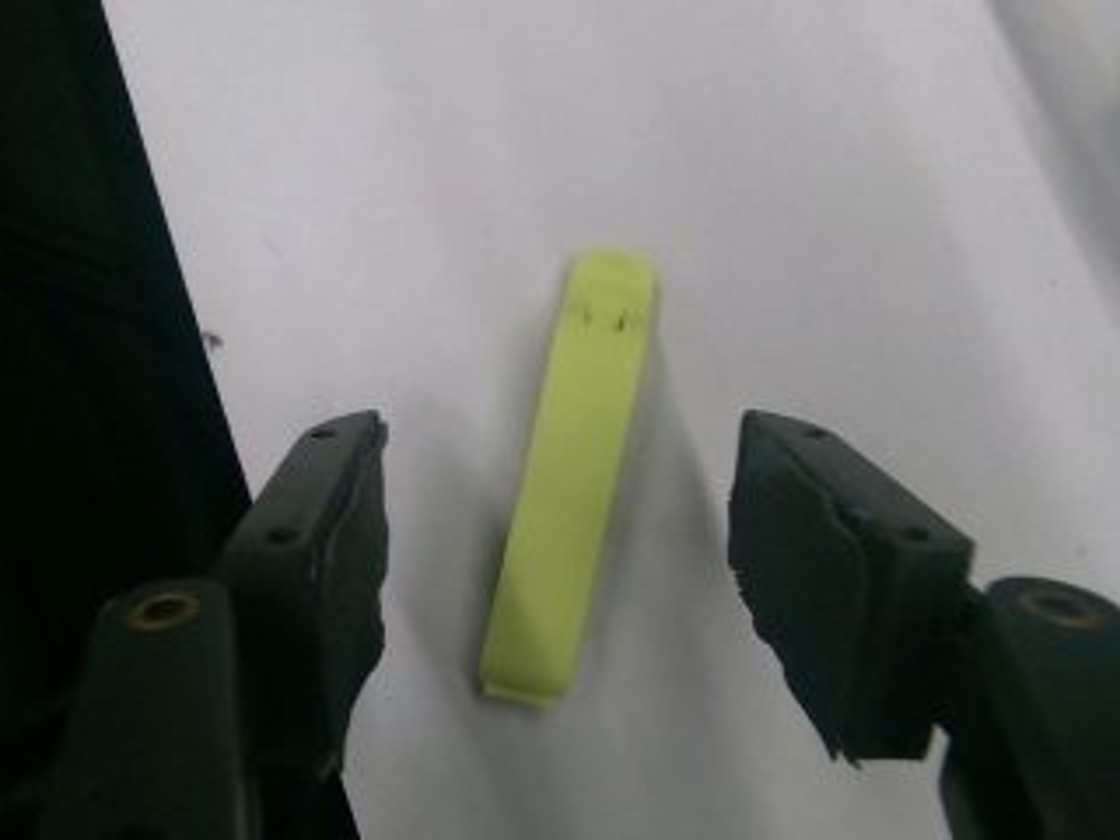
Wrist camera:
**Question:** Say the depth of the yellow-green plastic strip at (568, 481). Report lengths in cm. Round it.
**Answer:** 11 cm or so.

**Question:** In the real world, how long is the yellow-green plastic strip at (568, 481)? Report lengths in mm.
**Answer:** About 68 mm, I think.

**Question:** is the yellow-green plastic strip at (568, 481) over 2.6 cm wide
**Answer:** No.

